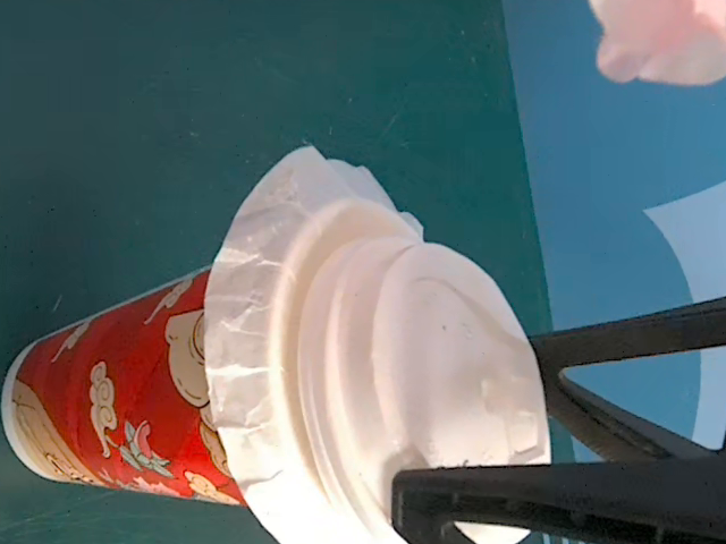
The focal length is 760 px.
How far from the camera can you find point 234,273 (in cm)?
18.9

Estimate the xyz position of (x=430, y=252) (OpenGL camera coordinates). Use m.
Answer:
(0.016, 0.004, -0.203)

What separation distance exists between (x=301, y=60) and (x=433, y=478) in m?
0.34

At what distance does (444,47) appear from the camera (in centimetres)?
59.4

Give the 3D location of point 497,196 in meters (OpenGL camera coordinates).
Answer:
(0.104, 0.054, -0.633)

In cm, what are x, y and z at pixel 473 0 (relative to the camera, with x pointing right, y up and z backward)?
(8.5, 20.2, -63.9)

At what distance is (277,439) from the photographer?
0.589 ft

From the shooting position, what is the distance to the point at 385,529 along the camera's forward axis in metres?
0.18

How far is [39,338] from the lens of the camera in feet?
1.01

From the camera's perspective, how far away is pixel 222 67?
1.342 ft

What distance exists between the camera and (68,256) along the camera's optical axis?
32.2 cm

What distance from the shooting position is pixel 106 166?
34.2cm

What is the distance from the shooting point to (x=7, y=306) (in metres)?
0.30

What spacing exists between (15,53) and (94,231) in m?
0.08
